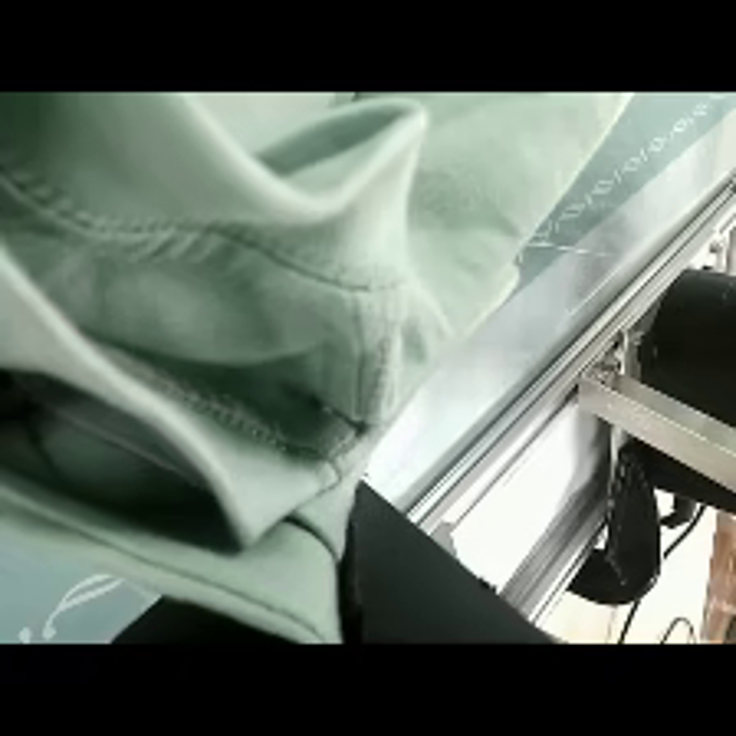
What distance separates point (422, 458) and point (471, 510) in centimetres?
5.4

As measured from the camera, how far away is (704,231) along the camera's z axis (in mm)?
503

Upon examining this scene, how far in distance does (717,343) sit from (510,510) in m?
0.150

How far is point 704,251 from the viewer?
505 mm

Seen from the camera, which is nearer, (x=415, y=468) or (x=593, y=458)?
(x=415, y=468)

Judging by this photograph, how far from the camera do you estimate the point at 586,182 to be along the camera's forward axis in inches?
14.71

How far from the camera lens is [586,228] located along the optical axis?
1.274 ft

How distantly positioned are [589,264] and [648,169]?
0.076m

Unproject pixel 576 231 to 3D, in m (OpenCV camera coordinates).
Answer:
(0.113, -0.072, 0.381)

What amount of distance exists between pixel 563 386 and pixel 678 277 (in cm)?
13.2

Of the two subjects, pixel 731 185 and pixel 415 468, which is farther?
pixel 731 185

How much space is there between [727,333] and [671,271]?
59mm

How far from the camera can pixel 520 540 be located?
1.364 ft

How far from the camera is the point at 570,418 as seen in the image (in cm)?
41.5

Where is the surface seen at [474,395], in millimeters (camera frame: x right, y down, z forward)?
(57, 7, 342)

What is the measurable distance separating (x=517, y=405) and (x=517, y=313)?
0.045 m

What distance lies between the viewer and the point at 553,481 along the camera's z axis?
42.8 cm

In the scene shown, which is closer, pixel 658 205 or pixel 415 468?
pixel 415 468

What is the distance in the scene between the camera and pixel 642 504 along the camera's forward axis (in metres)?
0.480

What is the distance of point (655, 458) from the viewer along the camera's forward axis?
1.533 feet

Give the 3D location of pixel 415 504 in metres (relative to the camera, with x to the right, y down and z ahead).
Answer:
(0.030, 0.051, 0.326)
